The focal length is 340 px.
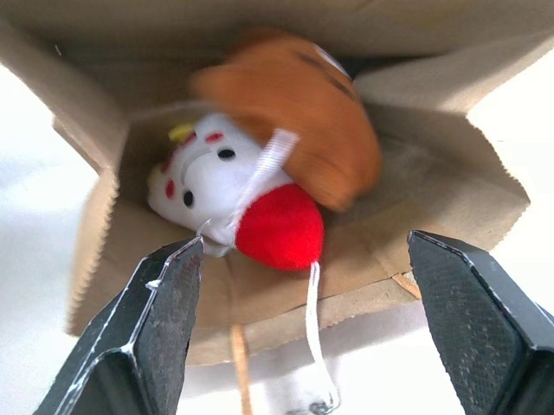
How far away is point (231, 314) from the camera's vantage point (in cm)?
15.2

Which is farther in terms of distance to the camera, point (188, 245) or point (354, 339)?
point (354, 339)

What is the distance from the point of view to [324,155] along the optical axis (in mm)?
143

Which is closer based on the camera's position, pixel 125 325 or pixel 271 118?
pixel 125 325

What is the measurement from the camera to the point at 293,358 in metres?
0.14

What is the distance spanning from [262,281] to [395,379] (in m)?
0.07

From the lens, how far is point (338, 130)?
0.14m

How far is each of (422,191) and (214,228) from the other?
0.333 feet

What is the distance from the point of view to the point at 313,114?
0.454ft

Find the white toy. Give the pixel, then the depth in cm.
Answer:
(209, 177), 15.4 cm

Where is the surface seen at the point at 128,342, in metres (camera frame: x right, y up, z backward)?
(-0.025, -0.023, -0.058)

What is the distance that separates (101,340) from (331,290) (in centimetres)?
11.2

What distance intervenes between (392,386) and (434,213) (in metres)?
0.08

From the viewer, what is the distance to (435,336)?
0.09 meters

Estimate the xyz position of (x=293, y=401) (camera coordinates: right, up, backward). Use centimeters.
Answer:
(0.8, -7.6, -13.2)

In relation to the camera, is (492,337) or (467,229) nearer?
(492,337)

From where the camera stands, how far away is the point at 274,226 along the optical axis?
0.492 feet

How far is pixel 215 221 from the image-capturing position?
15.3 centimetres

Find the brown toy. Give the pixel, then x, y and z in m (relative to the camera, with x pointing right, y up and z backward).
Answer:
(290, 113), at (0.007, 0.038, -0.138)
